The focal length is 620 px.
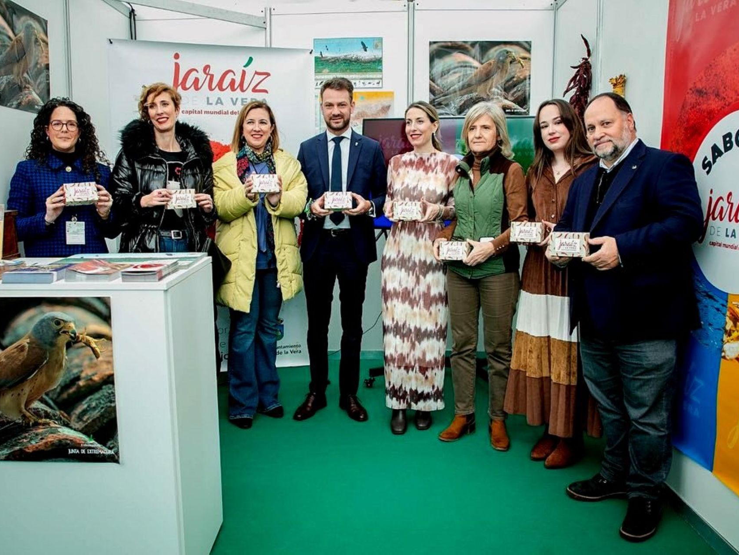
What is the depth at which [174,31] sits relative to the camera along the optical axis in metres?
4.66

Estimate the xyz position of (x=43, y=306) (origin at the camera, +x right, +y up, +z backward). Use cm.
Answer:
(-92, -8, -176)

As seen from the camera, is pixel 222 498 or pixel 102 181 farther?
pixel 102 181

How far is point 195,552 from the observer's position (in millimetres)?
2033

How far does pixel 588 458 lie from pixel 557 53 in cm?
293

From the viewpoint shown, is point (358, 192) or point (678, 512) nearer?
point (678, 512)

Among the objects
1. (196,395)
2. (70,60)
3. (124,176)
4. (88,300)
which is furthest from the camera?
(70,60)

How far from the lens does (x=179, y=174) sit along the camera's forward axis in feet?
10.3

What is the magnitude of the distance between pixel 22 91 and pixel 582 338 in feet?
9.63

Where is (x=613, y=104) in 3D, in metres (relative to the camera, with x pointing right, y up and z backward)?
(0.91, 0.64, -2.29)

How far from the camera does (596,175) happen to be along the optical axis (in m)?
2.46

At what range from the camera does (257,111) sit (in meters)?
3.32

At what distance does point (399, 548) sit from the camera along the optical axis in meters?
2.27

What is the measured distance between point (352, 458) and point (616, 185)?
5.75 ft

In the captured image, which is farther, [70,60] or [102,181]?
[70,60]

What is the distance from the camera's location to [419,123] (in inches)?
126

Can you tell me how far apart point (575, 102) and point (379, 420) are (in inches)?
87.8

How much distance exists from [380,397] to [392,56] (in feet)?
8.24

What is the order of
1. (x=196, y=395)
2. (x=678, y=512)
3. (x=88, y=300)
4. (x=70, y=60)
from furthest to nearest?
(x=70, y=60), (x=678, y=512), (x=196, y=395), (x=88, y=300)

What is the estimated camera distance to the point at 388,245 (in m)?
3.37

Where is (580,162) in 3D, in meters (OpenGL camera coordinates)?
(0.95, 0.52, -2.77)

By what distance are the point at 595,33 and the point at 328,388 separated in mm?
2789

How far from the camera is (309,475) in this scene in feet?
9.40
